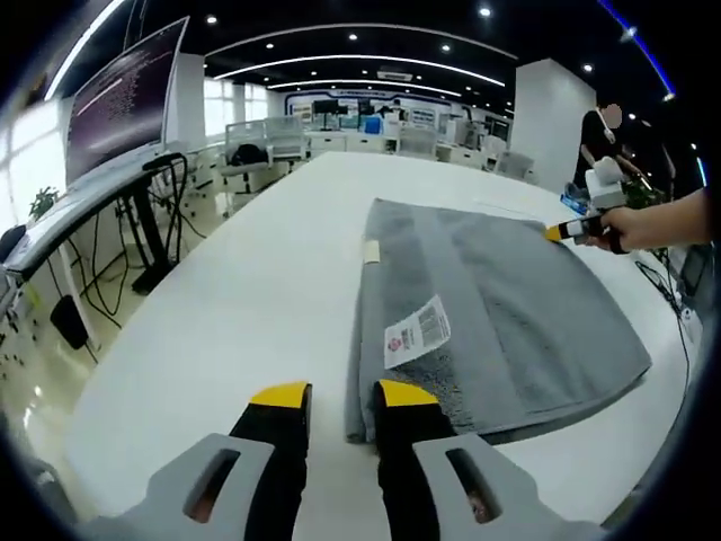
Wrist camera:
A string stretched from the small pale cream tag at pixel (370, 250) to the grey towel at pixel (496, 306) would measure 0.138 metres.
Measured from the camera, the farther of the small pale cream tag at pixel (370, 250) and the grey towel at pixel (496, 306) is the small pale cream tag.
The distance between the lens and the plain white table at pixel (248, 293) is 0.191 metres.
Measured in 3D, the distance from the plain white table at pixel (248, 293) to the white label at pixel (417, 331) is 0.141 metres.
